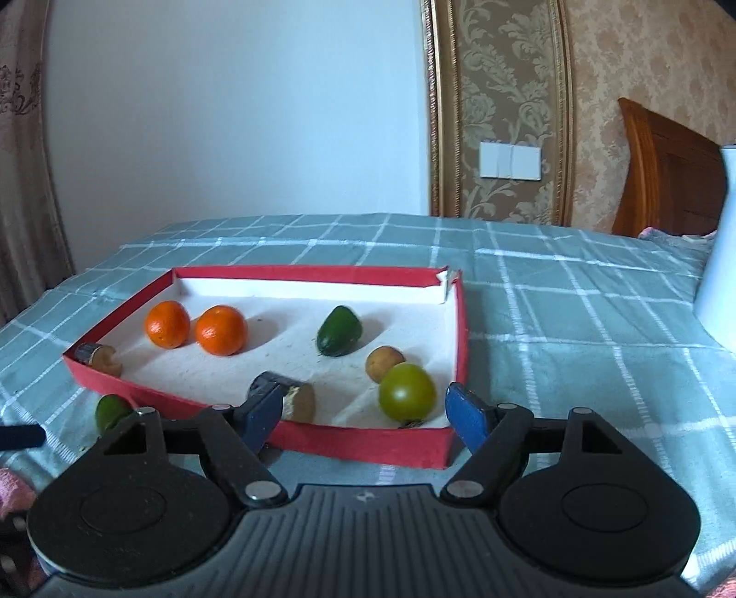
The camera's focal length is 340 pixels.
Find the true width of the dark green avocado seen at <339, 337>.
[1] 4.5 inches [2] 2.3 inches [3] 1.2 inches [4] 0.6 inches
[3]
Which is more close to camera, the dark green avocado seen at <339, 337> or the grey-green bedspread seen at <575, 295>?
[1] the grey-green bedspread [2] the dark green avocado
[2]
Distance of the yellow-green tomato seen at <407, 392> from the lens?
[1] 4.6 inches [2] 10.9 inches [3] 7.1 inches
[3]
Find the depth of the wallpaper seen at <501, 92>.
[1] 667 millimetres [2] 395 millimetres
[1]
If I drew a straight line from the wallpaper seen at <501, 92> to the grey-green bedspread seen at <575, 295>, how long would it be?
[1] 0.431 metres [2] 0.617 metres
[2]
